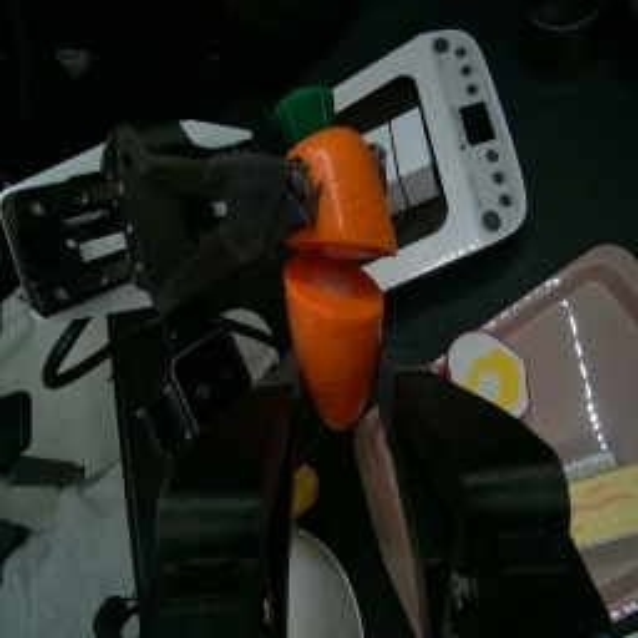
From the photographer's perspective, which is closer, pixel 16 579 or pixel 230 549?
pixel 230 549

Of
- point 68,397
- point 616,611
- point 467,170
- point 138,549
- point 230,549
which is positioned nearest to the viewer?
point 230,549

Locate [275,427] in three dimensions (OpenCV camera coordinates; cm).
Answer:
(-1.1, 1.9, 9.2)

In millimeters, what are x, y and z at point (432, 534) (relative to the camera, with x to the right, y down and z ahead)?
(30, 44, 105)

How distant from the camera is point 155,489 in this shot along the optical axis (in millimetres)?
387

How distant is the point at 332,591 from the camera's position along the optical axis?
11.51 inches

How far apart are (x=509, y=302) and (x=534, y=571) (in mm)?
245

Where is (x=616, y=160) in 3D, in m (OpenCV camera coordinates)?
(0.212, -0.084, 0.278)

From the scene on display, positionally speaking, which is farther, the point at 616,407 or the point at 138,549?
the point at 138,549

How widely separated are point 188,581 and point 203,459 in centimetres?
1.8

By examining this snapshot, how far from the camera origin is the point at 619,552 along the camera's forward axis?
0.233 m

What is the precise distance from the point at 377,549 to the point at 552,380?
0.153m

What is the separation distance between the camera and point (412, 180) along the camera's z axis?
273mm

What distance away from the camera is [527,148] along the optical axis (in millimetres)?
305

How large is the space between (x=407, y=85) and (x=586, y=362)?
20.7 centimetres

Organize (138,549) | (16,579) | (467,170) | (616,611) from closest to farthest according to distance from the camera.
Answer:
(616,611), (467,170), (138,549), (16,579)

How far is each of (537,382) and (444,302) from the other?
0.254 feet

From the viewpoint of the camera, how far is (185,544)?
7.1 cm

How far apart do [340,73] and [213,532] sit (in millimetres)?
394

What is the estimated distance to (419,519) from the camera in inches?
4.23

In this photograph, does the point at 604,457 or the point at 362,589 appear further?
the point at 362,589

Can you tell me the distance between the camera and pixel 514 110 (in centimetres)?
31.6

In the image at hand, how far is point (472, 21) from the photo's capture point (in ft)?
1.144
